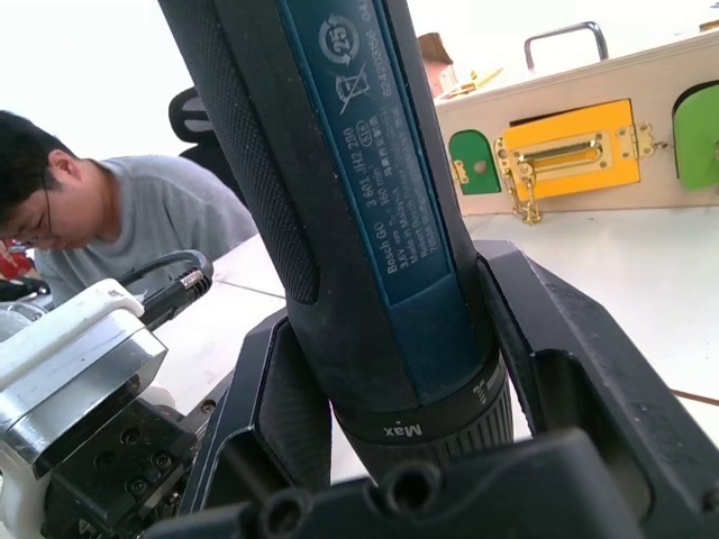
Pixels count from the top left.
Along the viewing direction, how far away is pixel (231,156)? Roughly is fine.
about 64 mm
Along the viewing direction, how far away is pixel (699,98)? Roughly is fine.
about 296 mm
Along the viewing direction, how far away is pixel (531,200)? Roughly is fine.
about 397 mm
